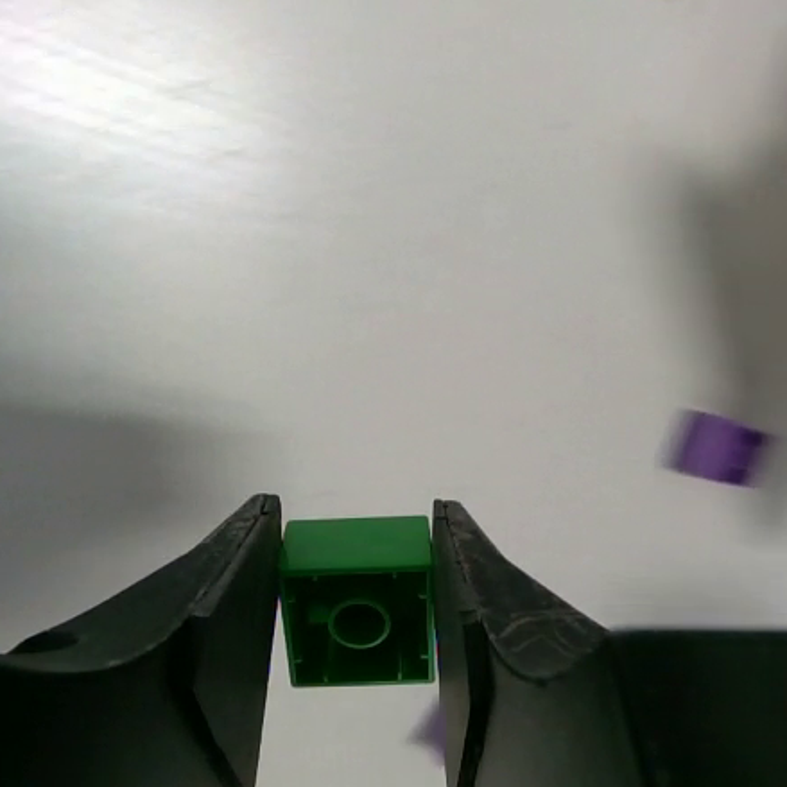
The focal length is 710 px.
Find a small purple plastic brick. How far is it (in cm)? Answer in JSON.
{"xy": [721, 450], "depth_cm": 35.3}
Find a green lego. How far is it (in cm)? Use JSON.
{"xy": [354, 572], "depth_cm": 13.2}
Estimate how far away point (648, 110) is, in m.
0.276
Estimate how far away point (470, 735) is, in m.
0.078
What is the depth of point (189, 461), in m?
0.227
